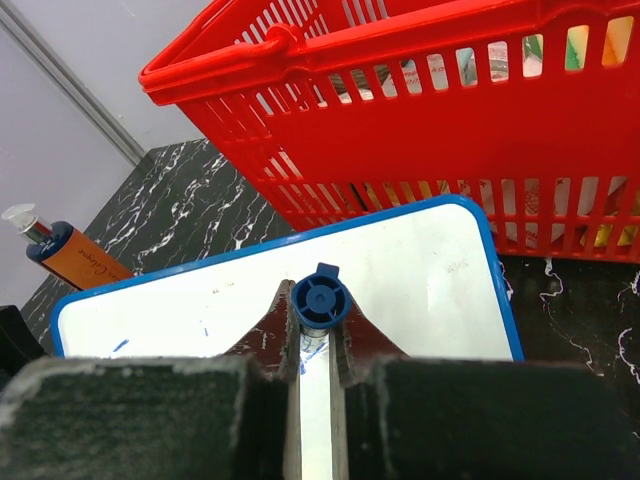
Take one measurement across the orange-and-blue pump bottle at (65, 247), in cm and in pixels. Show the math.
True size ≈ 5.4 cm
Opposite edges: (50, 271), (77, 229)
Size in the image = √((77 − 50)² + (271 − 229)²) = 50 px
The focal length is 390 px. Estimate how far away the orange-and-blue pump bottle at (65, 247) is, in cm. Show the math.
Distance from the camera = focal length × true size ÷ size in the image = 390 × 5.4 ÷ 50 = 42.1 cm
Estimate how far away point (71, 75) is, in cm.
72.7
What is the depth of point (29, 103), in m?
0.684
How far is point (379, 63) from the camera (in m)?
0.217
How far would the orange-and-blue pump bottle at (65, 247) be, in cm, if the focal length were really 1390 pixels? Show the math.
Distance from the camera = focal length × true size ÷ size in the image = 1390 × 5.4 ÷ 50 = 150.1 cm
